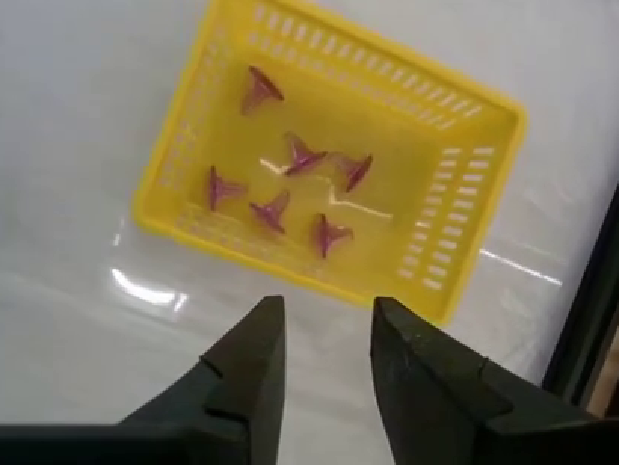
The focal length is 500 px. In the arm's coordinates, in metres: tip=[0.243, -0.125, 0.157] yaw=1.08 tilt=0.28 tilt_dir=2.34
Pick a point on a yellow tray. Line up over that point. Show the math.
Yellow tray: pixel (376, 103)
Going straight down, the gripper lands at: (288, 256)
Gap right in the image ≈ 0.050 m
Gap up in the image ≈ 0.079 m
Image right, in the arm's axes = (cos(yaw), sin(yaw)) = (cos(1.08), sin(1.08)) = (0.471, 0.882)
Image up, in the arm's axes = (-sin(yaw), cos(yaw)) = (-0.882, 0.471)
Move = gap right × image right + gap up × image up = 0.050 × (0.471, 0.882) + 0.079 × (-0.882, 0.471) = (-0.046, 0.081) m
Target = tip + move = (0.243, -0.125) + (-0.046, 0.081) = (0.197, -0.044) m
Distance to move = √((-0.046)² + 0.081²) = 0.093 m
Lined up to begin with (within 0.02 m)? 0.093 ≥ 0.02, so no
